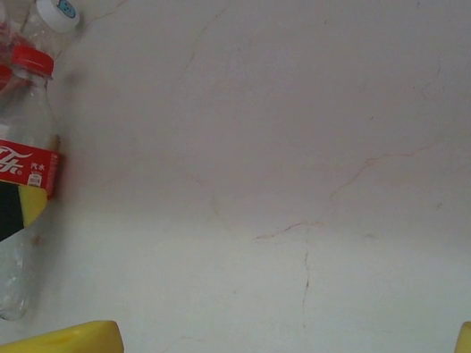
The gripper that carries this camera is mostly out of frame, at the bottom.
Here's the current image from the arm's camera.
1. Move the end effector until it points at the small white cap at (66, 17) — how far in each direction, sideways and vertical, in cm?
Left: 20.6cm, then up: 9.1cm.
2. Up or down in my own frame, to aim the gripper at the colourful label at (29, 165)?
Down.
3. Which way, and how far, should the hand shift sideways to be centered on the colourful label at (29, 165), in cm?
Left: 22.6cm.
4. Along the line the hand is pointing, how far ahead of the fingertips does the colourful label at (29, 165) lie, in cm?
Approximately 21.8cm.
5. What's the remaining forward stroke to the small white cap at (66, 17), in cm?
Approximately 29.9cm.
